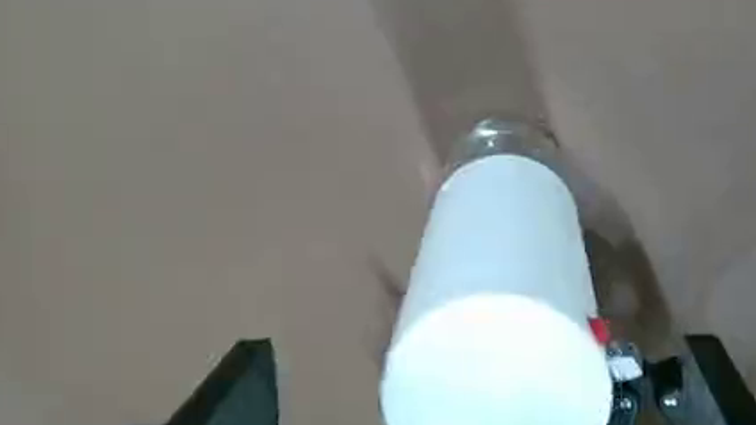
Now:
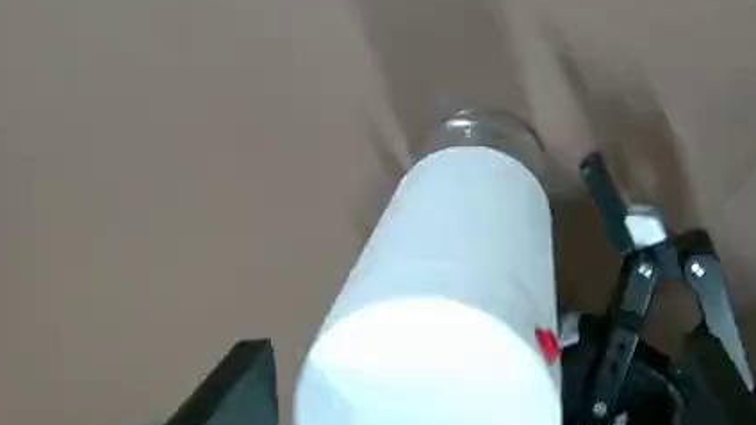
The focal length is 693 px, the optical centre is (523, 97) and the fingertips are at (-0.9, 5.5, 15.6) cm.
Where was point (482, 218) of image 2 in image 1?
[525, 219]
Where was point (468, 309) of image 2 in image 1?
[532, 303]
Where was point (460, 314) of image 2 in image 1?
[527, 309]
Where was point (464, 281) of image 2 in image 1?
[525, 278]
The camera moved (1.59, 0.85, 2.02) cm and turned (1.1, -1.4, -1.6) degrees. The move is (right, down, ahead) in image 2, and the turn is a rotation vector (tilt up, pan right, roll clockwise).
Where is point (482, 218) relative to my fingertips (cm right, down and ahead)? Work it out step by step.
Match in image 1: (525, 219)
Lens distortion: small
Corrected for the turn = (525, 219) rotated by (-1.1, 1.4, 1.6) degrees = (538, 233)
Disparity in x = 538 - 482 = 56 px
Pixels from centre = 538 - 523 = 15 px
Depth = (focal length * move right - pixels from centre * move ahead) / disparity = (693 * 1.59 - 15 * 2.02) / 56 = (1101.87 - 30.3) / 56 = 1071.57 / 56 = 19.1 cm
Right of the camera = (x - centre x) * depth / focal length = (482 - 523) * 19.1 / 693 = -1.1 cm
Down from the camera = (y - centre y) * depth / focal length = (218 - 97) * 19.1 / 693 = 3.3 cm
From the fingertips = (right, down, depth) - fingertips = (-1.1, 3.3, 19.1) - (-0.9, 5.5, 15.6) = (-0.2, -2.2, 3.5) cm
Would closing now pinch that exact spot? no
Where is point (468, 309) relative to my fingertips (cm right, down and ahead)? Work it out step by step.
Match in image 1: (532, 303)
Lens distortion: small
Corrected for the turn = (532, 303) rotated by (-1.1, 1.4, 1.6) degrees = (543, 318)
Disparity in x = 543 - 468 = 75 px
Pixels from centre = 543 - 523 = 20 px
Depth = (focal length * move right - pixels from centre * move ahead) / disparity = (693 * 1.59 - 20 * 2.02) / 75 = (1101.87 - 40.4) / 75 = 1061.47 / 75 = 14.2 cm
Right of the camera = (x - centre x) * depth / focal length = (468 - 523) * 14.2 / 693 = -1.1 cm
Down from the camera = (y - centre y) * depth / focal length = (309 - 97) * 14.2 / 693 = 4.3 cm
From the fingertips = (right, down, depth) - fingertips = (-1.1, 4.3, 14.2) - (-0.9, 5.5, 15.6) = (-0.2, -1.2, -1.4) cm
Would closing now pinch that exact spot? maybe
